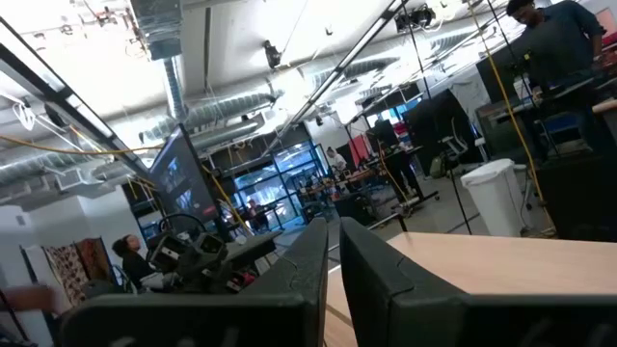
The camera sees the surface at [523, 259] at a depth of 29.2 cm.
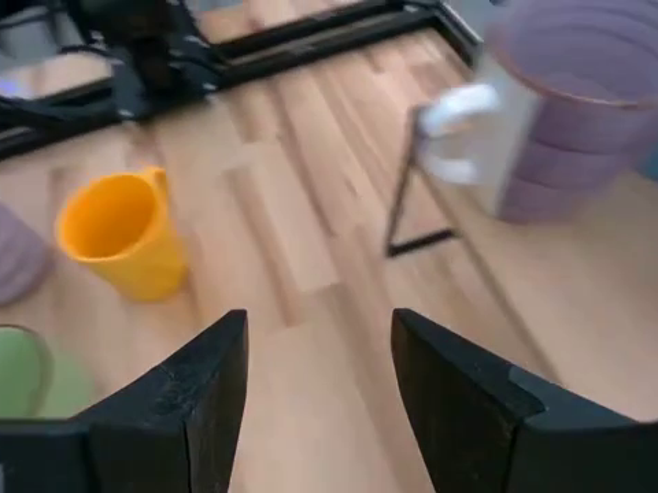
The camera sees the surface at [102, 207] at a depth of 37.7 cm.
